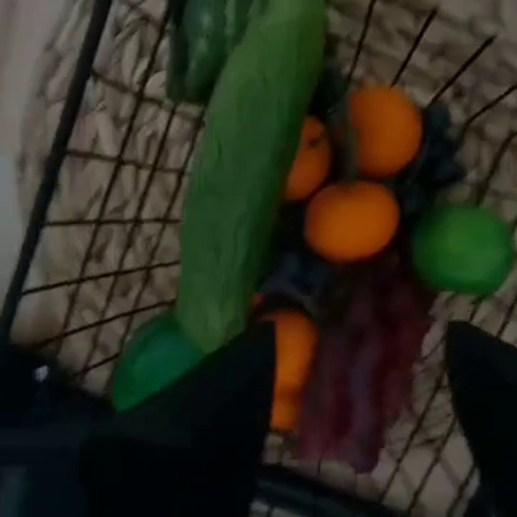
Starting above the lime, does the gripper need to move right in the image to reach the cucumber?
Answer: No.
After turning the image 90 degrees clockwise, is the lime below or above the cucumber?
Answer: Below.
